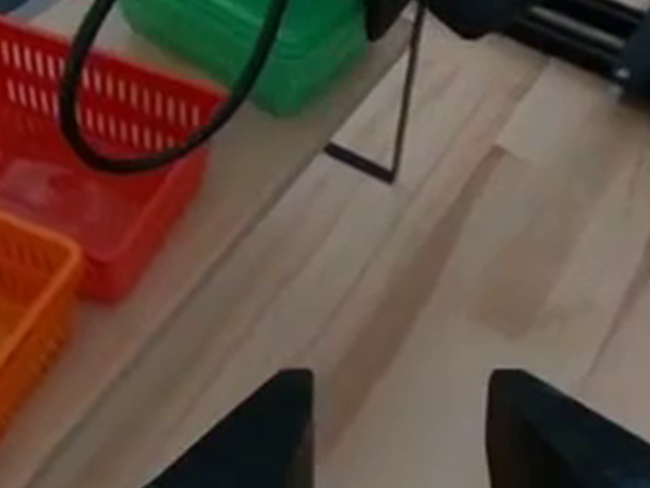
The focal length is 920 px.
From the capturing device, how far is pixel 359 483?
543 millimetres

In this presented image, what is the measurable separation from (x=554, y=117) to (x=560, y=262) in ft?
0.47

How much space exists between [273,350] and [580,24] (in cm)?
40.7

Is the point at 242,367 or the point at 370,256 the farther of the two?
the point at 370,256

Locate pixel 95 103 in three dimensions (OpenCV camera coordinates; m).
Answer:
(-0.122, -0.074, 0.489)

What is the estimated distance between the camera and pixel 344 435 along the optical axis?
22.12 inches

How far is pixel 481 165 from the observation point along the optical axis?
2.287 feet

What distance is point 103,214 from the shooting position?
1.626 feet

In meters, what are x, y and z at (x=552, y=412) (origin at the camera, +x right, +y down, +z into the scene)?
(0.023, 0.017, 0.093)

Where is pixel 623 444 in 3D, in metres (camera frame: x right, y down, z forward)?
(0.028, 0.019, 0.084)

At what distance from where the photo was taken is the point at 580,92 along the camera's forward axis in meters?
0.75

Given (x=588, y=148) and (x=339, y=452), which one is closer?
(x=339, y=452)

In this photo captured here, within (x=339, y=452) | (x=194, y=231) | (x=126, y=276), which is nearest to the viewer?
(x=126, y=276)

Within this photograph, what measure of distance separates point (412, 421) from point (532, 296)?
5.09 inches

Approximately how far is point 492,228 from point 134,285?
0.31 m

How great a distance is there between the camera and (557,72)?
764 mm

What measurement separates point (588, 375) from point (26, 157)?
37.4 centimetres

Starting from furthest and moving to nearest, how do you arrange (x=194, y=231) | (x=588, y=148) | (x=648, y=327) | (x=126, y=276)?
(x=588, y=148), (x=648, y=327), (x=194, y=231), (x=126, y=276)

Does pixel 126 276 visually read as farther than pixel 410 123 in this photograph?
No

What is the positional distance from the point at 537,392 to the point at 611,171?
0.64m

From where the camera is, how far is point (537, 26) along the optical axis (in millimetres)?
780

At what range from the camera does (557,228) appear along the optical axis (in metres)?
0.67

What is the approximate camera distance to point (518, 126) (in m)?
0.72
